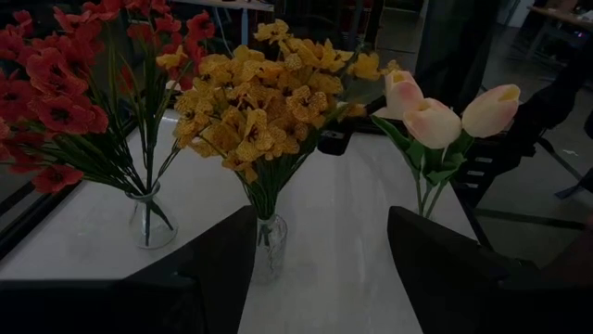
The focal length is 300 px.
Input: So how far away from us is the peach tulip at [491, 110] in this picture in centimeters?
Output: That's 22.1 centimeters.
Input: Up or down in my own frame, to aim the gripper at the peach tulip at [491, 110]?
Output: The gripper should go up.
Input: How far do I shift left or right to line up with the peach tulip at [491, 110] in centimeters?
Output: My estimate is 13.3 centimeters to the right.
